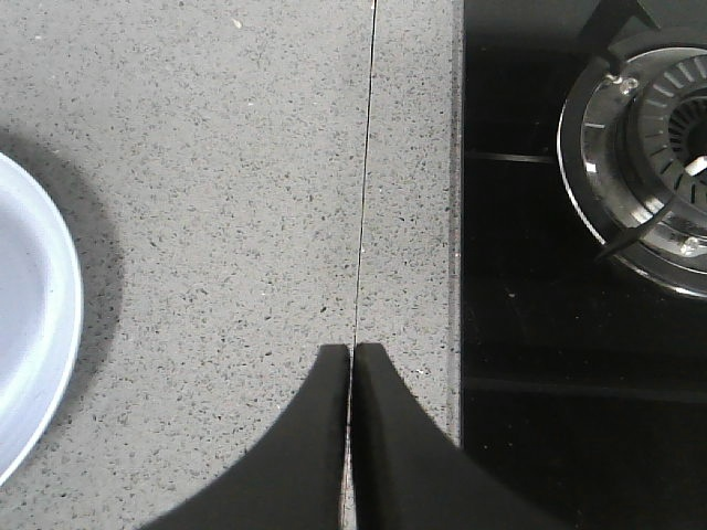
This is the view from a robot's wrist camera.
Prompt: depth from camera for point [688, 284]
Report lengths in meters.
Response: Looks like 0.318 m.

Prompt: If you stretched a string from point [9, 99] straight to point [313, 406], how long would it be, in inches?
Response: roughly 13.9 in

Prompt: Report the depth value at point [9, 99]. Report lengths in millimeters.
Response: Looks like 345 mm.

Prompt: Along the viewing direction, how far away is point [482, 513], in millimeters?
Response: Somewhere near 61 mm.

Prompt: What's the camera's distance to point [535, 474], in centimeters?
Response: Roughly 28.9 cm.

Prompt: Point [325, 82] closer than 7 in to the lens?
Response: no

